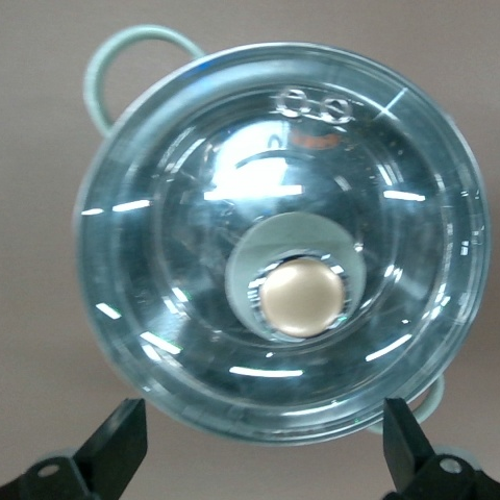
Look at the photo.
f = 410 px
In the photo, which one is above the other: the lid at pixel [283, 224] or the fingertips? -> In the photo, the lid at pixel [283, 224] is above the fingertips.
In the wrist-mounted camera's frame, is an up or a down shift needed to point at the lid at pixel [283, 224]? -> It has to go up to point at the lid at pixel [283, 224].
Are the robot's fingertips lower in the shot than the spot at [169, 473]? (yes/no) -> No.
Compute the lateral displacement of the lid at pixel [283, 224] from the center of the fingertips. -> From here, 0.3 inches to the right.
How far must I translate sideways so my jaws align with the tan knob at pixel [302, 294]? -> 0.6 inches to the right, roughly.
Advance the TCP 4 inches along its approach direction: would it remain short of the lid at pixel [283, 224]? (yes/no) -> no
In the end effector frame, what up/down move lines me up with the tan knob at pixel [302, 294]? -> That's 1.7 inches up, gripper frame.
